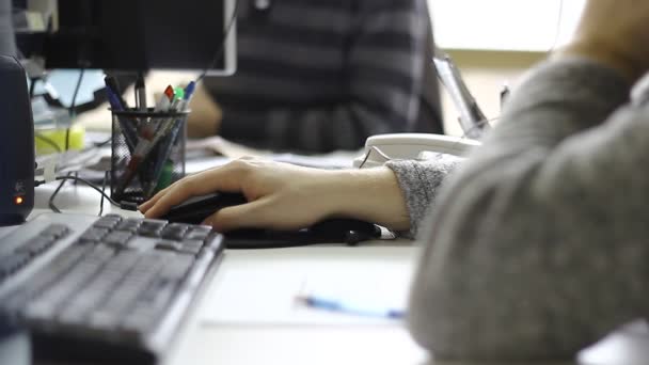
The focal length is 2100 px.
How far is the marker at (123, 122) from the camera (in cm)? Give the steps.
Edge pixels: (106, 83), (133, 150)
Actual span parallel to the image plane ≈ 7.6 cm
Span in the image = √((133 - 106)² + (150 - 83)²) = 72 px
Depth = focal length × actual span / span in the image = 2100 × 7.6 / 72 = 221.7 cm
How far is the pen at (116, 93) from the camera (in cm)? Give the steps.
Edge pixels: (105, 75), (121, 110)
Actual span parallel to the image plane ≈ 4.0 cm
Span in the image = √((121 - 105)² + (110 - 75)²) = 38 px
Depth = focal length × actual span / span in the image = 2100 × 4.0 / 38 = 221.1 cm
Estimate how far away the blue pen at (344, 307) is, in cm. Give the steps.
Edge pixels: (297, 299), (404, 316)
Actual span parallel to the image plane ≈ 9.6 cm
Span in the image = √((404 - 297)² + (316 - 299)²) = 108 px
Depth = focal length × actual span / span in the image = 2100 × 9.6 / 108 = 186.7 cm
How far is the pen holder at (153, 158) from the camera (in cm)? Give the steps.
Edge pixels: (130, 109), (130, 209)
Actual span parallel to the image plane ≈ 10.5 cm
Span in the image = 209 - 109 = 100 px
Depth = focal length × actual span / span in the image = 2100 × 10.5 / 100 = 220.5 cm
